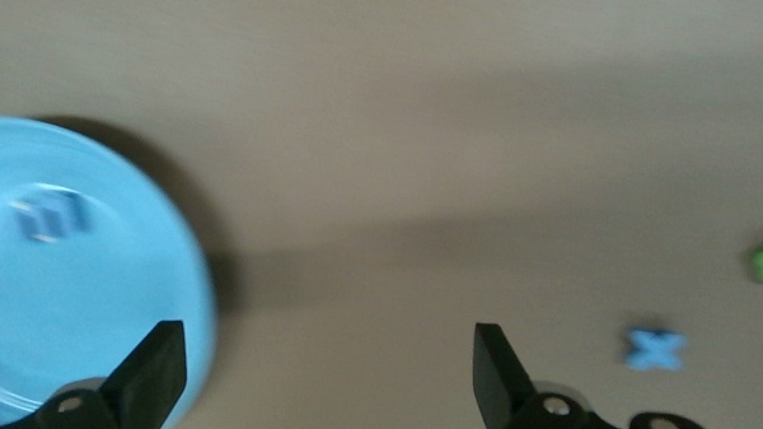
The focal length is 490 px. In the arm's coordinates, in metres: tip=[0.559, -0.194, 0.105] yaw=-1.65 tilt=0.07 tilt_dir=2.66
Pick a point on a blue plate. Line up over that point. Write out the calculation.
Blue plate: pixel (74, 255)
Spot straight below the gripper: (347, 245)
Gap right in the image ≈ -0.154 m
Gap up in the image ≈ -0.003 m
Image right, in the arm's axes = (cos(yaw), sin(yaw)) = (cos(-1.65), sin(-1.65)) = (-0.079, -0.997)
Image up, in the arm's axes = (-sin(yaw), cos(yaw)) = (0.997, -0.079)
Move = gap right × image right + gap up × image up = -0.154 × (-0.079, -0.997) + (-0.003) × (0.997, -0.079) = (0.009, 0.154) m
Target = tip + move = (0.559, -0.194) + (0.009, 0.154) = (0.568, -0.040) m
Distance to move = √(0.009² + 0.154²) = 0.154 m
Lined up before moving (within 0.02 m)? 0.154 ≥ 0.02, so no
